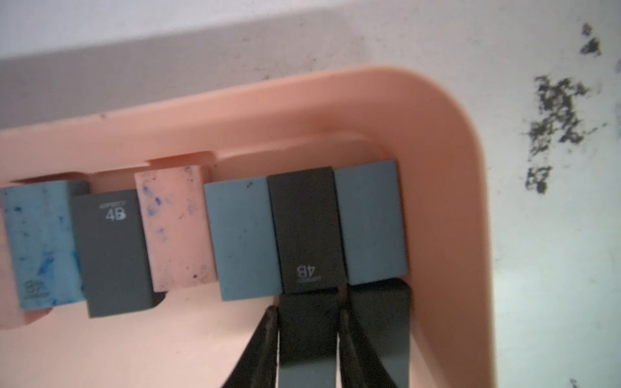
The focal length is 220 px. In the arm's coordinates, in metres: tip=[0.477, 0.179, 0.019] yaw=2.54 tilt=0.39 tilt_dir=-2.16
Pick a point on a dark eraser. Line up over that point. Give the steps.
Dark eraser: pixel (307, 339)
Going straight down, the gripper lands at: (310, 316)
Offset right in the image ≈ -0.001 m
Offset up in the image ≈ -0.004 m
Image right, in the arm's axes = (cos(yaw), sin(yaw)) = (cos(2.54), sin(2.54)) = (-0.824, 0.566)
Image up, in the arm's axes = (-sin(yaw), cos(yaw)) = (-0.566, -0.824)
Move = offset right · image right + offset up · image up = -0.001 · (-0.824, 0.566) + (-0.004) · (-0.566, -0.824) = (0.003, 0.003) m
New position = tip + move = (0.477, 0.179) + (0.003, 0.003) = (0.480, 0.182) m
Distance to move = √(0.003² + 0.003²) = 0.004 m
Lined up already (within 0.02 m)? 0.004 < 0.02, so yes
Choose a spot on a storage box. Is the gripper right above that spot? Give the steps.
Storage box: pixel (463, 161)
Going straight down, the gripper lands at: (310, 316)
Offset right in the image ≈ 0.040 m
Offset up in the image ≈ 0.062 m
Image right, in the arm's axes = (cos(yaw), sin(yaw)) = (cos(2.54), sin(2.54)) = (-0.824, 0.566)
Image up, in the arm's axes = (-sin(yaw), cos(yaw)) = (-0.566, -0.824)
Move = offset right · image right + offset up · image up = 0.040 · (-0.824, 0.566) + 0.062 · (-0.566, -0.824) = (-0.068, -0.028) m
New position = tip + move = (0.477, 0.179) + (-0.068, -0.028) = (0.409, 0.151) m
Distance to move = √((-0.068)² + (-0.028)²) = 0.074 m
Lined up (within 0.02 m)? 0.074 ≥ 0.02, so no
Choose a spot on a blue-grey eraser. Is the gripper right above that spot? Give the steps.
Blue-grey eraser: pixel (240, 235)
Going straight down, the gripper lands at: (310, 316)
Offset right in the image ≈ -0.027 m
Offset up in the image ≈ 0.035 m
Image right, in the arm's axes = (cos(yaw), sin(yaw)) = (cos(2.54), sin(2.54)) = (-0.824, 0.566)
Image up, in the arm's axes = (-sin(yaw), cos(yaw)) = (-0.566, -0.824)
Move = offset right · image right + offset up · image up = -0.027 · (-0.824, 0.566) + 0.035 · (-0.566, -0.824) = (0.002, -0.044) m
New position = tip + move = (0.477, 0.179) + (0.002, -0.044) = (0.479, 0.135) m
Distance to move = √(0.002² + (-0.044)²) = 0.044 m
Lined up (within 0.02 m)? 0.044 ≥ 0.02, so no
